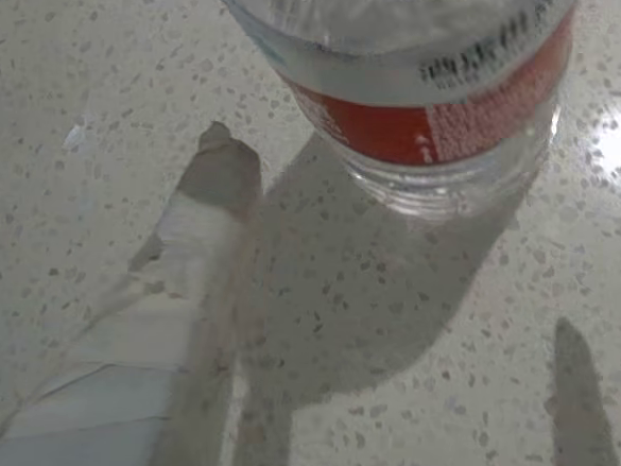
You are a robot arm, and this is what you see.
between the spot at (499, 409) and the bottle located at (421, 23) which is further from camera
The spot at (499, 409)
